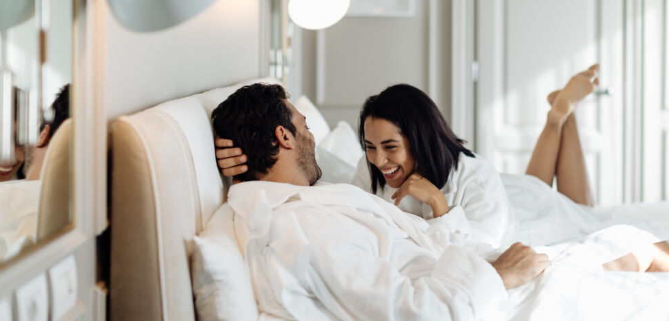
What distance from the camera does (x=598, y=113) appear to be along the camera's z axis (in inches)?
126

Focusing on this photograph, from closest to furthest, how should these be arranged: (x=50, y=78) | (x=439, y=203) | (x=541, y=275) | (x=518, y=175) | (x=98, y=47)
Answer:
(x=50, y=78), (x=98, y=47), (x=541, y=275), (x=439, y=203), (x=518, y=175)

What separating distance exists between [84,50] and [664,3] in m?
3.44

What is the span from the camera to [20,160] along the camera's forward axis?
56cm

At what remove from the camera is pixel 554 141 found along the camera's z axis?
2152 mm

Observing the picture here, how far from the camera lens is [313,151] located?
129 centimetres

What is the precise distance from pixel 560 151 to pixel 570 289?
1.30 m

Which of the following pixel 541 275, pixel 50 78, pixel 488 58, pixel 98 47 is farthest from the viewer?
pixel 488 58

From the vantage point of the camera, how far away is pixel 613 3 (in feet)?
10.3

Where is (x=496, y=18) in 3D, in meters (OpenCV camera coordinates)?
(0.98, -0.86, 3.19)

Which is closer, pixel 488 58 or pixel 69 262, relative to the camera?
pixel 69 262

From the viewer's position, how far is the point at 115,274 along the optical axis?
0.78 m

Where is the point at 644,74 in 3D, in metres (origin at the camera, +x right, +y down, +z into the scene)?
(1.87, -0.52, 3.17)

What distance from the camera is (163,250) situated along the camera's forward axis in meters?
0.77

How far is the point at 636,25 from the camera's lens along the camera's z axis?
10.3 ft

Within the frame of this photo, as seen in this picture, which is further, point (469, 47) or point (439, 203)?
point (469, 47)

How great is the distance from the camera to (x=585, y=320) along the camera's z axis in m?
0.99

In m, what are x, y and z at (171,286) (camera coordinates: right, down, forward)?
(-0.23, 0.18, 0.78)

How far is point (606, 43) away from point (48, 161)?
330 centimetres

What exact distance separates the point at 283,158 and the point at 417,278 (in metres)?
0.40

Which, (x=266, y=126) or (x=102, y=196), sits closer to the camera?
(x=102, y=196)

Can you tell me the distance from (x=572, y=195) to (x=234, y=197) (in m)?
1.60

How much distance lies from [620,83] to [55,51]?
3.32 m
